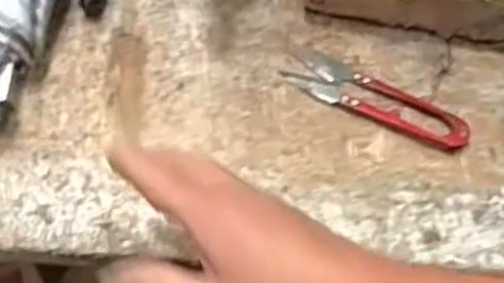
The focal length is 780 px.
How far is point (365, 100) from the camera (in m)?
0.462
